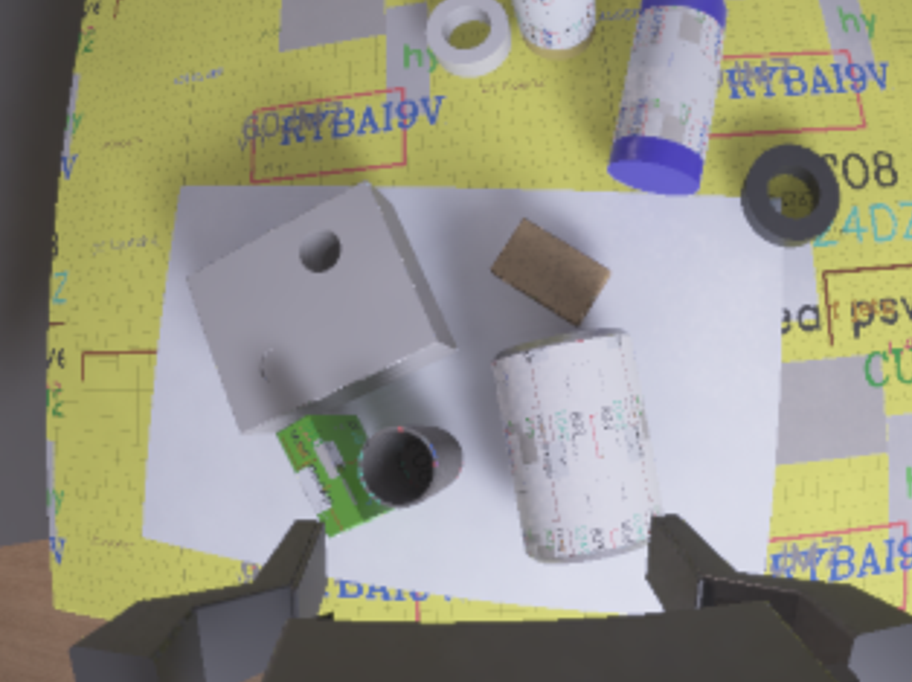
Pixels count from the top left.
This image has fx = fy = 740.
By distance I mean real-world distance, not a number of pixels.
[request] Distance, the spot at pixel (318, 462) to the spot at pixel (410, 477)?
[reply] 7.9 centimetres.
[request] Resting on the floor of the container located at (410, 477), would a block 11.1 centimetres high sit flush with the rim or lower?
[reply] No.
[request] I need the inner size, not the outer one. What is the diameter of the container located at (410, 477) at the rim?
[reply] 3.7 centimetres.
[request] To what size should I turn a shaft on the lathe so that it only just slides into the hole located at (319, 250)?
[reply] 2.5 centimetres.
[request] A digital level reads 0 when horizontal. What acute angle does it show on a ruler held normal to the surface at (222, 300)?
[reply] 90 degrees.
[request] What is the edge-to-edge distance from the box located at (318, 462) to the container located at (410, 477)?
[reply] 0.7 centimetres.
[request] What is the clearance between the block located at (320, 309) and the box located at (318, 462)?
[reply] 0.9 centimetres.
